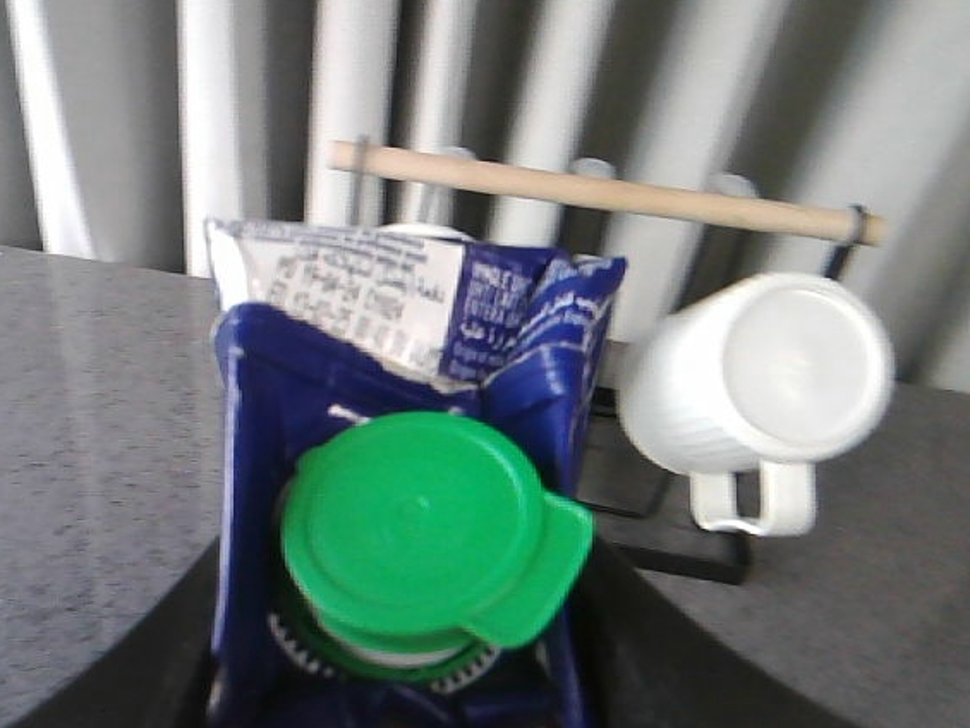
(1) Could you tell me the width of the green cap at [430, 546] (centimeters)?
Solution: 3.2 centimeters
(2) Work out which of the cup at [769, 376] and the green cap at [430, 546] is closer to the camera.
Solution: The green cap
